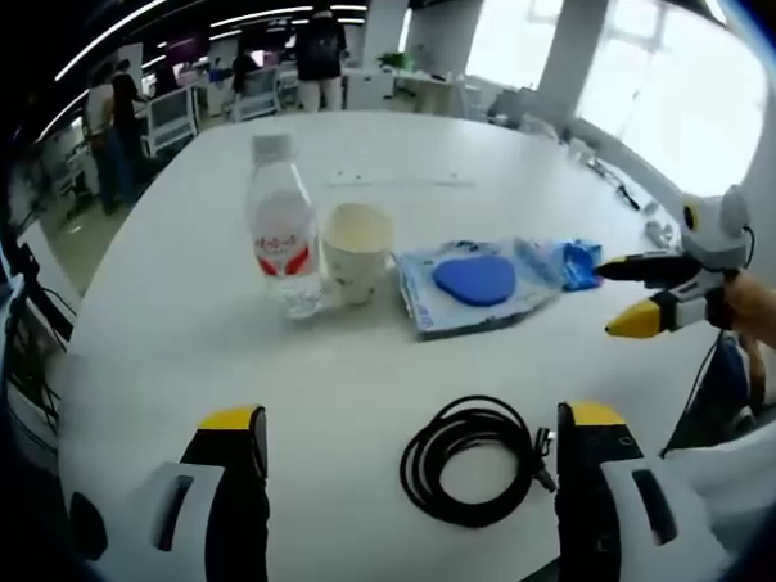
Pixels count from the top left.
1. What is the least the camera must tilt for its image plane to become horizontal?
around 40°
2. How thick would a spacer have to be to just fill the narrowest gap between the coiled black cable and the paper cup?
around 121 mm
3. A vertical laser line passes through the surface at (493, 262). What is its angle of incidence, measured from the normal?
around 6°
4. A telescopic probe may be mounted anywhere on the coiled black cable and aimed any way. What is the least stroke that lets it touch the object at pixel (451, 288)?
around 66 mm
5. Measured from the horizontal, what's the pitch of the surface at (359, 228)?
around 25°
